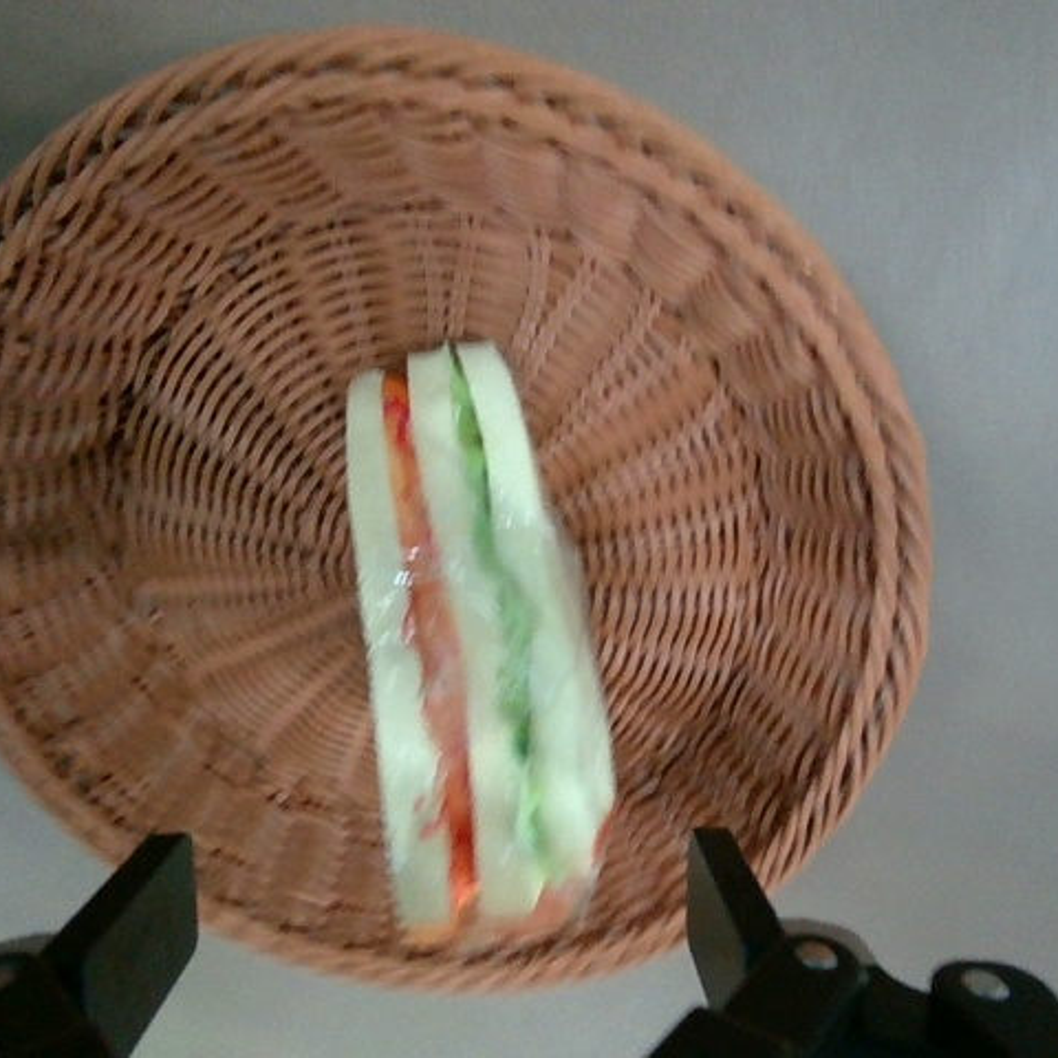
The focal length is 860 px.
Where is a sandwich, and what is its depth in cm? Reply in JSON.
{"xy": [474, 662], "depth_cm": 20.0}
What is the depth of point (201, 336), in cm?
25.9
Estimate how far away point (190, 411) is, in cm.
26.8
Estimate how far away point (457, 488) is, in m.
0.222
